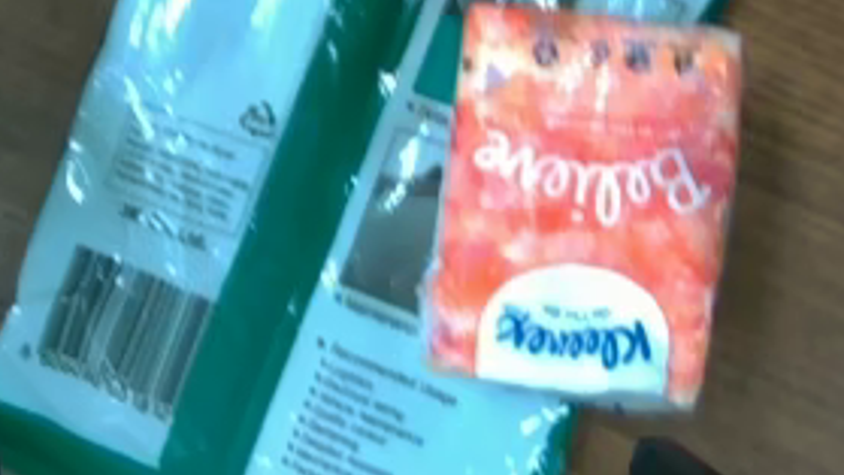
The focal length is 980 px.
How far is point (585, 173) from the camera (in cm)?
18.6
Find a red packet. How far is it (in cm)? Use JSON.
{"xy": [597, 122], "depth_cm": 18.6}
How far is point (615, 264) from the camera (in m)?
0.19
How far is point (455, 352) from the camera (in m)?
0.19
